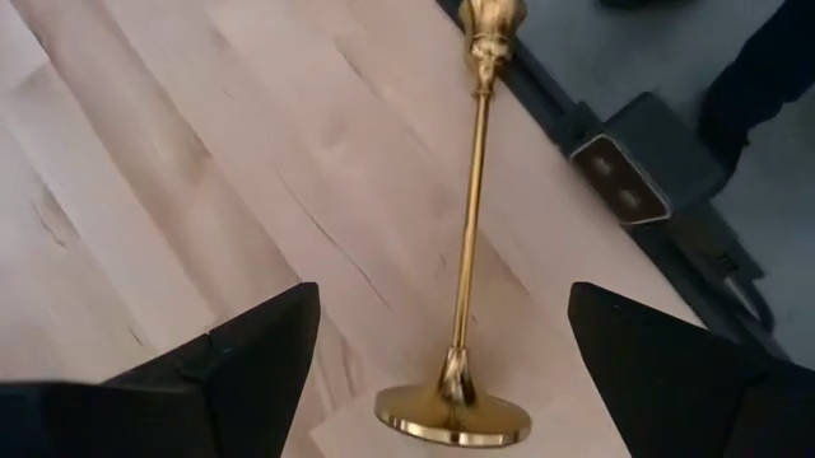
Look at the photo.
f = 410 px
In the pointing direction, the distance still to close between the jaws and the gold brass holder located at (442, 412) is 1.2 inches.
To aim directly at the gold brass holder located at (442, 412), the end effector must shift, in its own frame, down.
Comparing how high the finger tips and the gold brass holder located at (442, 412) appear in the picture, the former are higher.
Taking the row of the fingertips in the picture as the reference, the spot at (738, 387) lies below it.
